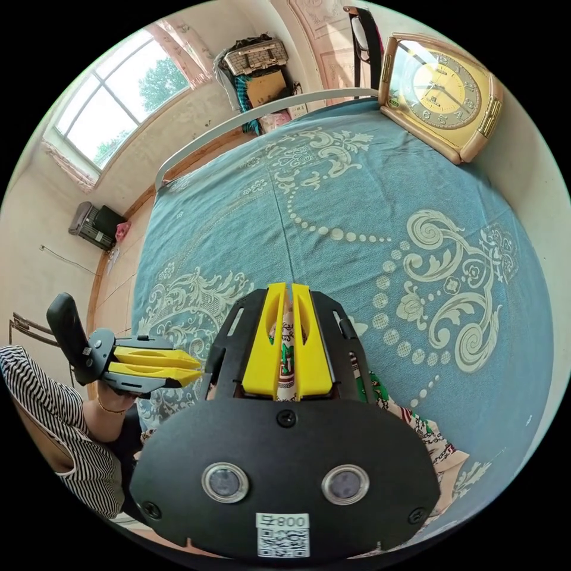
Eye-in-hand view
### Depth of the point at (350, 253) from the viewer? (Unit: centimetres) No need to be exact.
25 centimetres.

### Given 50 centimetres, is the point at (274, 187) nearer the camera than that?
Yep.

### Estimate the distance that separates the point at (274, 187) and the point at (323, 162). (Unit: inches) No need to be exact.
5 inches.

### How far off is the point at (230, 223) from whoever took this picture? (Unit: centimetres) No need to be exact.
34 centimetres.

